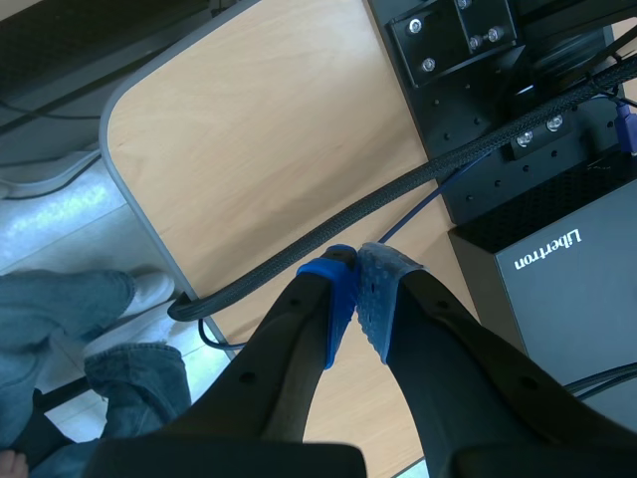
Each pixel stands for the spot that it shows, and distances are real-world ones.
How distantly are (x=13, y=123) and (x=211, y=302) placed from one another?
0.383 m

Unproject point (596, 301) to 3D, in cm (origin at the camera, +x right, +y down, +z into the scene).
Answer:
(22.3, 4.5, 31.5)

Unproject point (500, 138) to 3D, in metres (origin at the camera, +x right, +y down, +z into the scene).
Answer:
(0.132, -0.080, 0.288)

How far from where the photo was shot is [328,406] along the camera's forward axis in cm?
38.6

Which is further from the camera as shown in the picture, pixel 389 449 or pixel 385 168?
pixel 389 449

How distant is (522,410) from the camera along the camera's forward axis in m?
0.060

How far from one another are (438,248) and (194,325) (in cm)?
82.4

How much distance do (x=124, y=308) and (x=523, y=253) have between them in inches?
31.37

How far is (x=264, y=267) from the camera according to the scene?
1.033 ft

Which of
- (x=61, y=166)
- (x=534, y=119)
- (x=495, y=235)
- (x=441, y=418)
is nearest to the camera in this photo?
(x=441, y=418)

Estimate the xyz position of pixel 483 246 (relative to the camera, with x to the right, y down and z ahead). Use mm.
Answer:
(127, 0, 307)

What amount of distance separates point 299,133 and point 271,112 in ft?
0.090

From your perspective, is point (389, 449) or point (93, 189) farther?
point (93, 189)

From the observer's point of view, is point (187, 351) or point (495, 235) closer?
point (495, 235)

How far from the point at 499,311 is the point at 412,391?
0.264 meters

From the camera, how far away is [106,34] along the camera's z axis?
413 mm

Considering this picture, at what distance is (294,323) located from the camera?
8.4 centimetres

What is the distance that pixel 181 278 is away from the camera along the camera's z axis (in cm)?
32.9

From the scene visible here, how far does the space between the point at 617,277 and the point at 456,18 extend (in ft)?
0.791

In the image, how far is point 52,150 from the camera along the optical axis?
2.360 ft

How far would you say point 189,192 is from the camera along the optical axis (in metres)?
0.312

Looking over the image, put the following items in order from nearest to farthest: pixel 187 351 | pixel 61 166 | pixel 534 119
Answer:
1. pixel 534 119
2. pixel 61 166
3. pixel 187 351

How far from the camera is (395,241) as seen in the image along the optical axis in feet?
1.153
